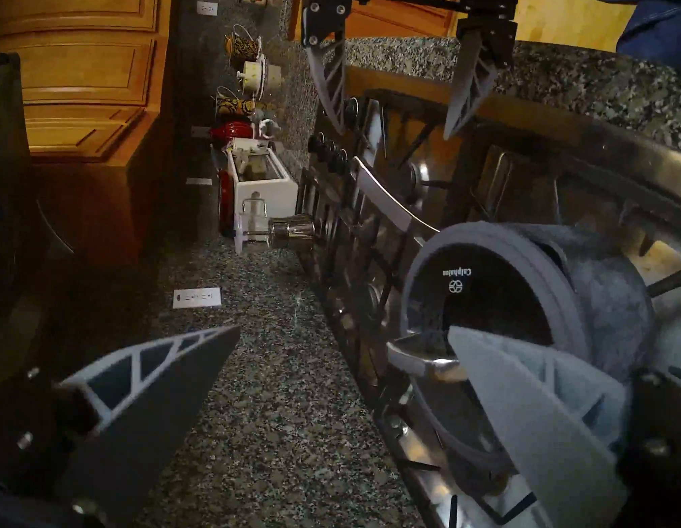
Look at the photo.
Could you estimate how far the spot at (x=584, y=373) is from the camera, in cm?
7.1 cm
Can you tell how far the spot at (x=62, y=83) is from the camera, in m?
1.122 m
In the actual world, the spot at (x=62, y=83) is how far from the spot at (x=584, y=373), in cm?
180.0 cm
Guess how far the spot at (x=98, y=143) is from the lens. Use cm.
75.4 cm
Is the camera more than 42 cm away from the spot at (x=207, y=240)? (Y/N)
Y
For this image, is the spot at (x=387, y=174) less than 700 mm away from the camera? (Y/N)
Y
